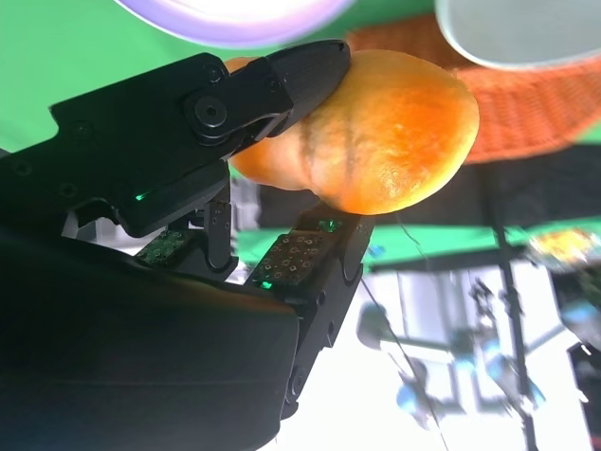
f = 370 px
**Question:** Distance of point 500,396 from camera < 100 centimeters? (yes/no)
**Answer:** no

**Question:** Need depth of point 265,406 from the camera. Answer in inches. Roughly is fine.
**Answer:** 3 inches.

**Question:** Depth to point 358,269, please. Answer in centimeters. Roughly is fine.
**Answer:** It's about 13 centimeters away.

